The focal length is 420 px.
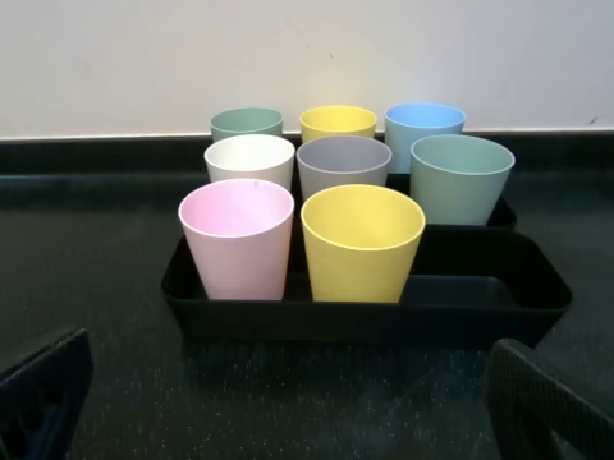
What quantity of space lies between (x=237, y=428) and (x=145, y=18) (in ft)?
1.372

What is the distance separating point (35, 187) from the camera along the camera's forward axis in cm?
49.2

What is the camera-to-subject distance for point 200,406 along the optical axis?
246 millimetres

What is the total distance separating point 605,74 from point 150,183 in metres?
0.510

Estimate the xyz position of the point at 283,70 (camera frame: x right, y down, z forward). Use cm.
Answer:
(-2.7, -17.7, 46.0)

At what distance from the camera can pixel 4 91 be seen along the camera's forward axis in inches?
18.48

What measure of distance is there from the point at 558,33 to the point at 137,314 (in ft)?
1.569

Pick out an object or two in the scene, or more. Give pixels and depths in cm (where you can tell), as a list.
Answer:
- yellow cup [362,243]
- pink cup [237,240]: 24.5 cm

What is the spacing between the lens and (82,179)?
1.665ft

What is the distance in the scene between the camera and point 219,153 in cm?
36.2

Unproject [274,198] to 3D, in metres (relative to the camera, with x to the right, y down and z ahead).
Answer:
(-0.023, -0.022, 0.291)

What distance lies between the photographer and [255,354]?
0.923 feet

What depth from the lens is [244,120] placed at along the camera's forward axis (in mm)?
448

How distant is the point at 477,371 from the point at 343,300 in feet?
0.316

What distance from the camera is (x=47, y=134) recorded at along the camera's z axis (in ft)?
1.637

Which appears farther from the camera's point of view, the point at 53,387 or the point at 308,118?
the point at 308,118

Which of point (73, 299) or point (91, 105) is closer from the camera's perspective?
point (73, 299)
